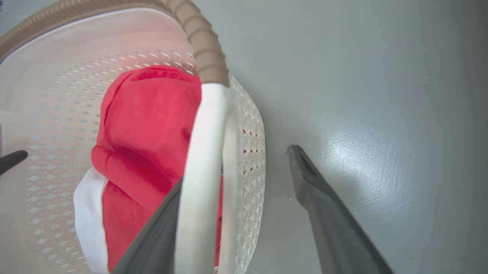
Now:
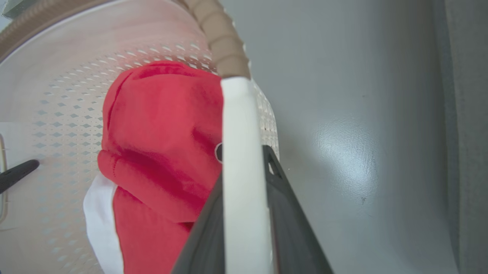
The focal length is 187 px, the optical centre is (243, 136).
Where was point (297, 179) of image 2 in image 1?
[302, 211]
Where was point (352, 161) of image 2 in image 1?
[397, 188]
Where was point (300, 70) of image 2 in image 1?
[311, 37]
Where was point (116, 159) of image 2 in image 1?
moved
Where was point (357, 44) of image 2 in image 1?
out of view
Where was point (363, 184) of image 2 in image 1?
[414, 227]
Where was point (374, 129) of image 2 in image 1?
[437, 133]
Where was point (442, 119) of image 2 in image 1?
out of view
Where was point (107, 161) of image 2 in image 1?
moved
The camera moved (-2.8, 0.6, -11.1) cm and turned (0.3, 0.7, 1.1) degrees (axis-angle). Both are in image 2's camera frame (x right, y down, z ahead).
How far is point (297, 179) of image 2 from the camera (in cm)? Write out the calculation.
Same point in image 1: (302, 211)
Lens distortion: small
Corrected for the turn = (302, 211) rotated by (-0.3, -0.7, -1.1) degrees = (301, 211)
Shift in y = 211 - 179 = 32 px
Pixels from centre = 211 - 136 = 75 px
Depth = (focal length * move down - pixels from centre * move ahead) / shift = (187 * 0.6 - 75 * (-11.1)) / 32 = (112.2 - (-832.5)) / 32 = 944.7 / 32 = 29.5 cm
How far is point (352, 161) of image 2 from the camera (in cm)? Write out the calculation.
Same point in image 1: (397, 188)
Lens distortion: small
Corrected for the turn = (397, 188) rotated by (-0.3, -0.7, -1.1) degrees = (394, 186)
Shift in x = 394 - 352 = 42 px
Pixels from centre = 394 - 243 = 151 px
Depth = (focal length * move right - pixels from centre * move ahead) / shift = (187 * (-2.8) - 151 * (-11.1)) / 42 = (-523.6 - (-1676.1)) / 42 = 1152.5 / 42 = 27.4 cm
